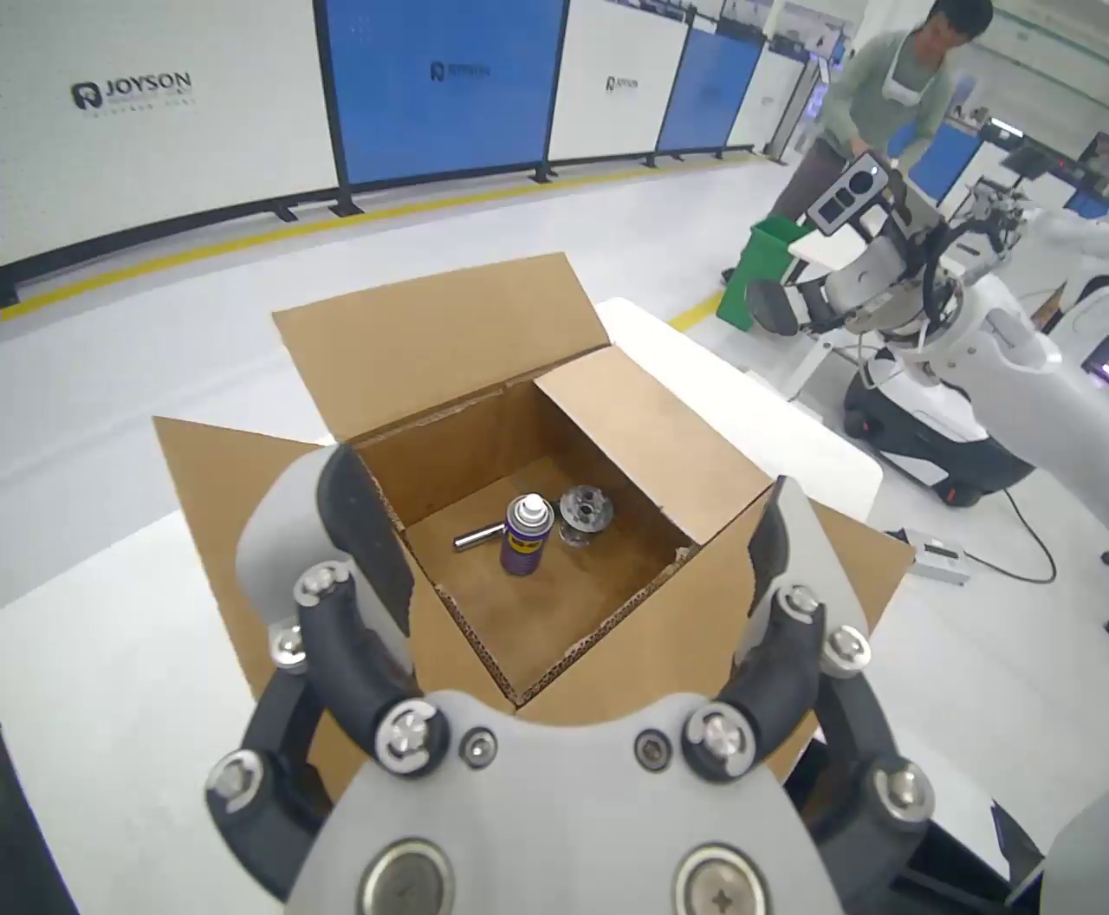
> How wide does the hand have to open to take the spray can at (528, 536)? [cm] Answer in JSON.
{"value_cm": 4.2}
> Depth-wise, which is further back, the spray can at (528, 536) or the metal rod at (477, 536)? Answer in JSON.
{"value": "metal rod"}
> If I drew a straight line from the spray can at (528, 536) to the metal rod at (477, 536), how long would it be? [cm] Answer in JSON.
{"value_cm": 10.6}
